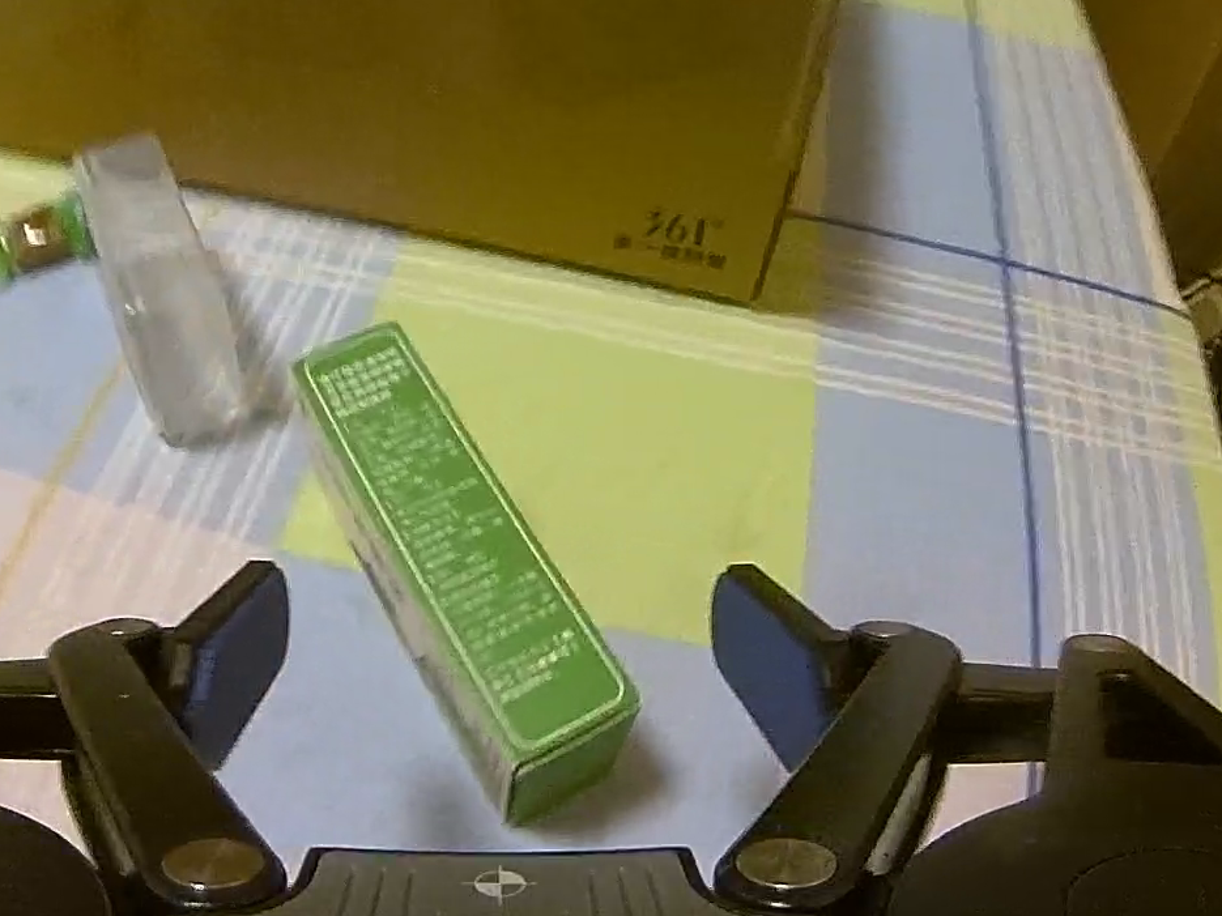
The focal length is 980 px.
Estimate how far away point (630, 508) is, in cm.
28.4
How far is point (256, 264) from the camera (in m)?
0.341
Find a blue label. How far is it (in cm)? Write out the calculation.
Pixel: (173, 294)
Endpoints: (113, 324), (222, 264)
Size in pixels = sqrt((222 - 113)**2 + (324 - 264)**2) = 124 px
True size ~ 3.5 cm
Depth = focal length * true size / size in pixels = 980 * 3.5 / 124 = 27.7 cm
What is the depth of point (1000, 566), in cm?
27.0
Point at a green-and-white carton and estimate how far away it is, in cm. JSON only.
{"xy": [469, 569], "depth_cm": 20.8}
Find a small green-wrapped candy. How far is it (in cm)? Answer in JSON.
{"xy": [35, 238], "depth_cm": 33.0}
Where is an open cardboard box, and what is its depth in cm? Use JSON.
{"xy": [370, 59], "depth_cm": 28.7}
